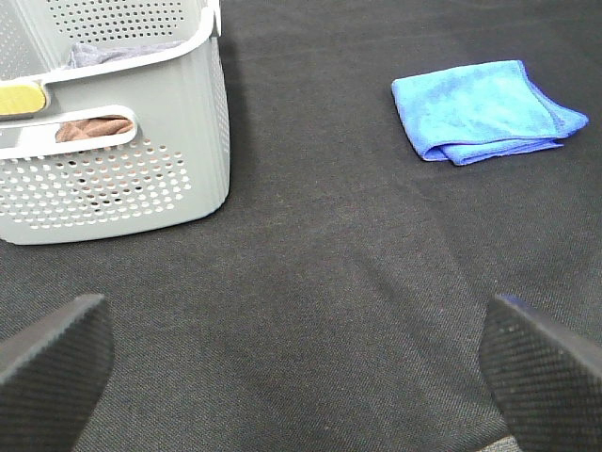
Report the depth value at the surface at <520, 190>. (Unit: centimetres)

47.9 centimetres

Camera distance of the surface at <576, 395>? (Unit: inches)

3.4 inches

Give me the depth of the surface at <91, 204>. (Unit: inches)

16.3 inches

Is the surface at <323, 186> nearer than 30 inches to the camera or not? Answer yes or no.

yes

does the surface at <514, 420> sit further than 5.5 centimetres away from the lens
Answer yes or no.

yes

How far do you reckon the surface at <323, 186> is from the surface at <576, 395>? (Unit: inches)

16.3 inches

